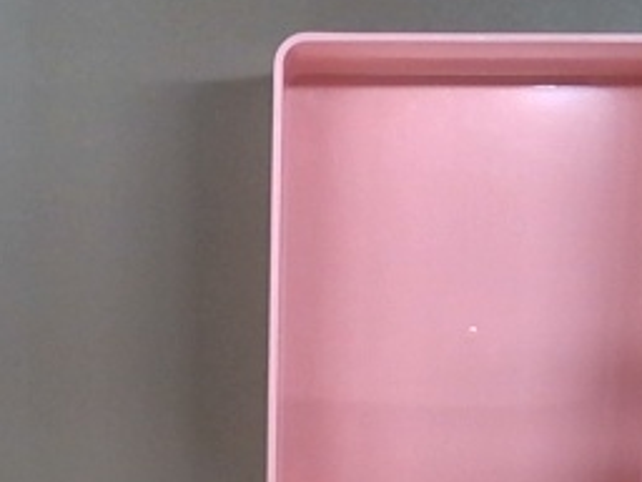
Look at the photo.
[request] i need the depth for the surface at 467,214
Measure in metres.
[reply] It's 0.585 metres away.
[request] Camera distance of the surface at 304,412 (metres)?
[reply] Close to 0.586 metres.
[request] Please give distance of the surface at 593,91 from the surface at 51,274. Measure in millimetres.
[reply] Best guess: 332 millimetres.
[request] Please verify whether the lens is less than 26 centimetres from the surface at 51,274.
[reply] no
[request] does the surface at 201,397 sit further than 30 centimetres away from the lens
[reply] yes
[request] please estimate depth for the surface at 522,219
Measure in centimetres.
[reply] 58.8 centimetres, roughly.
